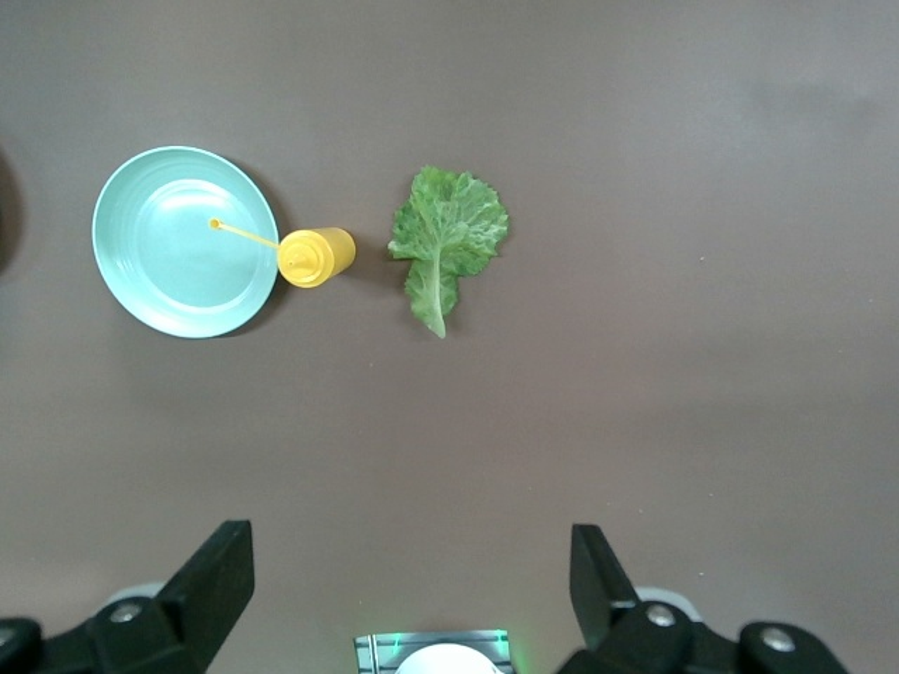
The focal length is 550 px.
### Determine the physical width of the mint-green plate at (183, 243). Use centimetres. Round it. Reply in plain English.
The physical width of the mint-green plate at (183, 243) comes out to 17 cm.

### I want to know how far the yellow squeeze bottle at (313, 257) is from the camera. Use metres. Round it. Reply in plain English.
The yellow squeeze bottle at (313, 257) sits 0.44 m from the camera.

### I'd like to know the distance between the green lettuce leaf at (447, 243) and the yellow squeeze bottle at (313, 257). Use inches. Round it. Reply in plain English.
As the crow flies, the green lettuce leaf at (447, 243) to the yellow squeeze bottle at (313, 257) is 7 in.

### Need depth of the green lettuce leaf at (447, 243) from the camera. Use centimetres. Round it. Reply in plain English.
The green lettuce leaf at (447, 243) is at a depth of 57 cm.

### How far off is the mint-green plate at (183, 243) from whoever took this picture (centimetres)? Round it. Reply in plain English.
The mint-green plate at (183, 243) lies at roughly 59 cm from the camera.

